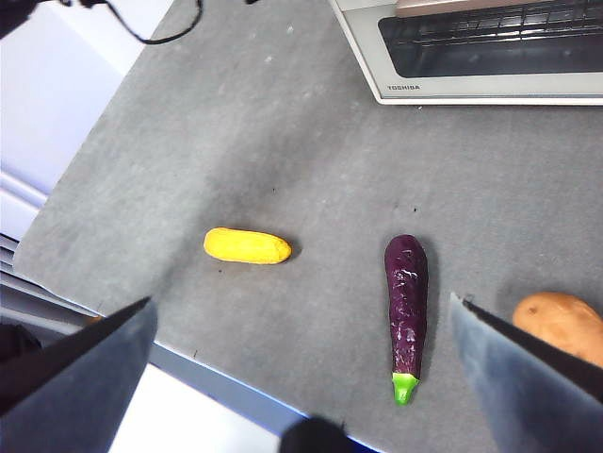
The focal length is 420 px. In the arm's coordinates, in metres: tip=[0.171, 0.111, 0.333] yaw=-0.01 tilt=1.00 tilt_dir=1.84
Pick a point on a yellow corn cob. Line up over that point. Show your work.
Yellow corn cob: pixel (227, 244)
Where the gripper would land: (448, 435)
Gap right in the image ~ -0.236 m
Gap up in the image ~ 0.227 m
Image right, in the arm's axes = (cos(yaw), sin(yaw)) = (cos(-0.01), sin(-0.01)) = (1.000, -0.010)
Image up, in the arm's axes = (-sin(yaw), cos(yaw)) = (0.010, 1.000)
Move = gap right * image right + gap up * image up = -0.236 * (1.000, -0.010) + 0.227 * (0.010, 1.000) = (-0.234, 0.229) m
New position = tip + move = (0.171, 0.111) + (-0.234, 0.229) = (-0.063, 0.340) m
Length of the move = sqrt((-0.234)**2 + 0.229**2) = 0.327 m
Lined up before the move (within 0.02 m)? 0.327 >= 0.02, so no
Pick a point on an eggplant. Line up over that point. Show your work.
Eggplant: pixel (405, 254)
Where the gripper would land: (448, 435)
Gap right in the image ~ -0.010 m
Gap up in the image ~ 0.163 m
Image right, in the arm's axes = (cos(yaw), sin(yaw)) = (cos(-0.01), sin(-0.01)) = (1.000, -0.010)
Image up, in the arm's axes = (-sin(yaw), cos(yaw)) = (0.010, 1.000)
Move = gap right * image right + gap up * image up = -0.010 * (1.000, -0.010) + 0.163 * (0.010, 1.000) = (-0.008, 0.163) m
New position = tip + move = (0.171, 0.111) + (-0.008, 0.163) = (0.163, 0.274) m
Length of the move = sqrt((-0.008)**2 + 0.163**2) = 0.163 m
Lined up before the move (within 0.02 m)? 0.163 >= 0.02, so no
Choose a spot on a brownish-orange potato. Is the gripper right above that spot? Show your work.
Brownish-orange potato: pixel (558, 318)
Where the gripper would land: (448, 435)
Gap right in the image ~ 0.105 m
Gap up in the image ~ 0.071 m
Image right, in the arm's axes = (cos(yaw), sin(yaw)) = (cos(-0.01), sin(-0.01)) = (1.000, -0.010)
Image up, in the arm's axes = (-sin(yaw), cos(yaw)) = (0.010, 1.000)
Move = gap right * image right + gap up * image up = 0.105 * (1.000, -0.010) + 0.071 * (0.010, 1.000) = (0.106, 0.070) m
New position = tip + move = (0.171, 0.111) + (0.106, 0.070) = (0.277, 0.181) m
Length of the move = sqrt(0.106**2 + 0.070**2) = 0.127 m
Lined up (within 0.02 m)? 0.127 >= 0.02, so no
